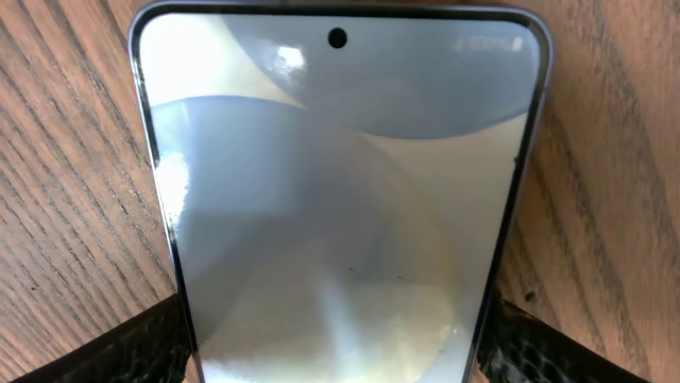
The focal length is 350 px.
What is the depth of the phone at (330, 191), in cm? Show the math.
Physical span ≈ 7.8 cm
Edge pixels: (158, 191), (516, 191)
Span in pixels = 516 − 158 = 358 px
Depth = focal length × physical span ÷ span in pixels = 350 × 7.8 ÷ 358 = 7.6 cm
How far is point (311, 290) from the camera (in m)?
0.083
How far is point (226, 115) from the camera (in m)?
0.067
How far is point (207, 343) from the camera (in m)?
0.092
